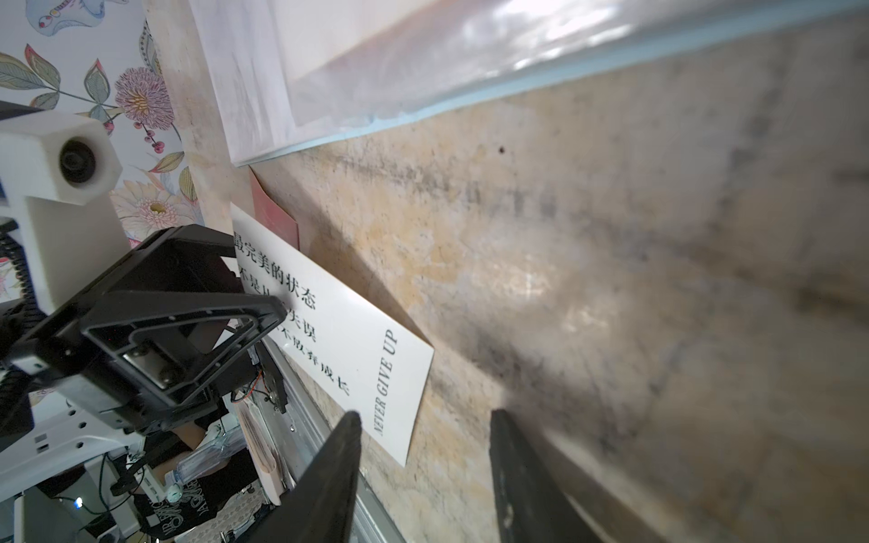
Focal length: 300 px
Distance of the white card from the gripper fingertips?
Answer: 7.1 centimeters
